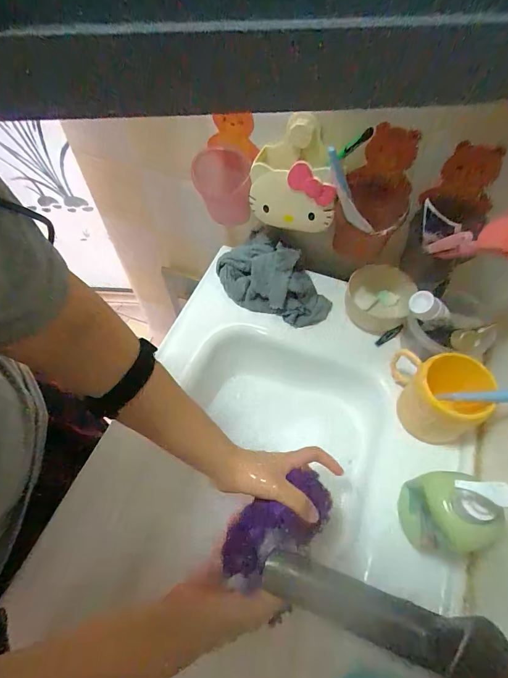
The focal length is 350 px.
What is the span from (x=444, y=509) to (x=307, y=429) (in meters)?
0.246

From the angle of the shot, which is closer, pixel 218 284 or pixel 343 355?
pixel 343 355

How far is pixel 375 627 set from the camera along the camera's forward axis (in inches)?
11.29

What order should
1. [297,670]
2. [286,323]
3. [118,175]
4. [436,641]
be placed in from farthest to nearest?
[118,175] > [286,323] > [297,670] > [436,641]

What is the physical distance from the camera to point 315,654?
40.8cm

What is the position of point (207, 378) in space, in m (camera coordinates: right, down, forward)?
(-0.082, 0.069, 0.606)

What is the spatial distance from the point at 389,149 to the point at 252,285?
0.265 m

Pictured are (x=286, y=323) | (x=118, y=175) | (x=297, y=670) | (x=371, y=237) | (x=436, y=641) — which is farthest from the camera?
(x=118, y=175)

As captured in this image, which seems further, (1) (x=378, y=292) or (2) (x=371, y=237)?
(1) (x=378, y=292)

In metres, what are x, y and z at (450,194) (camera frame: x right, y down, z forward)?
(0.256, -0.188, 0.463)

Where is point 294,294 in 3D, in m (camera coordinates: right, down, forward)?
(0.065, -0.072, 0.570)

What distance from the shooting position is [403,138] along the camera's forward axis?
42.0cm

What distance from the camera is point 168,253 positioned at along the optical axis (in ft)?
2.717

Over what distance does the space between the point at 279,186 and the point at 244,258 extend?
124 mm

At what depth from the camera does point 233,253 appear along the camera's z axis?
0.578 meters

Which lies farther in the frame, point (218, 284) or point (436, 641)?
point (218, 284)

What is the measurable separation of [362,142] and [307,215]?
0.115 metres

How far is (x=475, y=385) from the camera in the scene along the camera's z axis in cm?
44.6

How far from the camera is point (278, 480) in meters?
0.379

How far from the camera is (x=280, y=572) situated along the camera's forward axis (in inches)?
13.36

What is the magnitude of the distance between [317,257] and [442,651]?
1.640 feet

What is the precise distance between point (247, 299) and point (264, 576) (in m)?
0.392

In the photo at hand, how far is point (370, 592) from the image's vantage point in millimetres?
308
